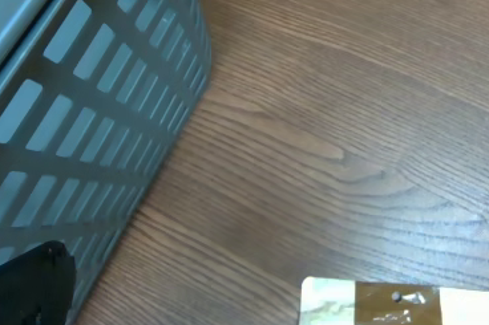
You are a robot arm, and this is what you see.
**Can you tell me the distance from the gripper's fingers to the grey basket located at (35, 121)?
A) 8.9 inches
B) 5.0 inches**
B)

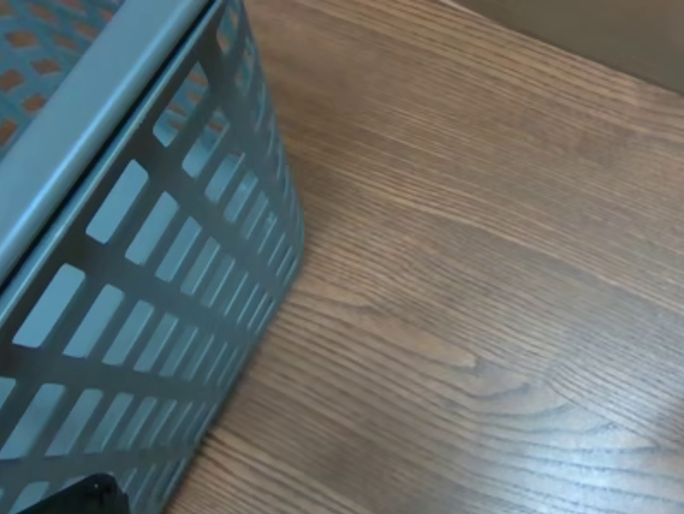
**Can you tell me the distance from the gripper's fingers to the grey basket located at (76, 317)?
A) 8.2 inches
B) 5.0 inches**
B)

